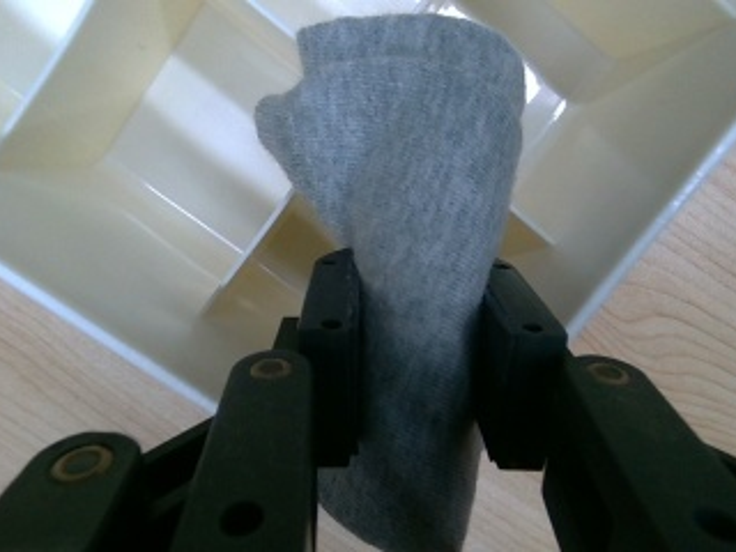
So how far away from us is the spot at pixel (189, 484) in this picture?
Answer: About 0.06 metres from the camera.
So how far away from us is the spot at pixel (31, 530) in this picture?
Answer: About 0.05 metres from the camera.
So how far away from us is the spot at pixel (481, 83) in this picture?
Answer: About 0.08 metres from the camera.
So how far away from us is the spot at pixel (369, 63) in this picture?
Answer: About 0.09 metres from the camera.
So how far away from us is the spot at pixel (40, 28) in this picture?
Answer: About 0.15 metres from the camera.
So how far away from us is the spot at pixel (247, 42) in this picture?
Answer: About 0.15 metres from the camera.
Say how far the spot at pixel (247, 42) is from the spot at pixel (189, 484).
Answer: About 0.13 metres apart.
